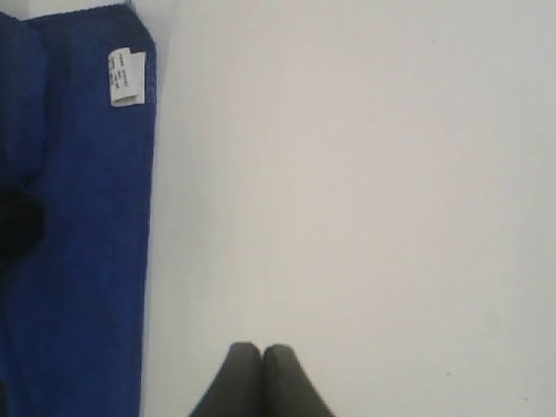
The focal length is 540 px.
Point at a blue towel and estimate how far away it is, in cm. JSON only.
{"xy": [10, 107], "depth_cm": 28.3}
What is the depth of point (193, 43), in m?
0.27
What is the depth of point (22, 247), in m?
0.27
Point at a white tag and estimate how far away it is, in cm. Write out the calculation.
Pixel: (127, 65)
Endpoints: (127, 47), (127, 105)
Size in pixels = 105 − 47 = 58 px
Real size ≈ 3.0 cm
Depth = focal length × real size ÷ size in pixels = 540 × 3.0 ÷ 58 = 27.9 cm
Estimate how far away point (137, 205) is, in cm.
26.1
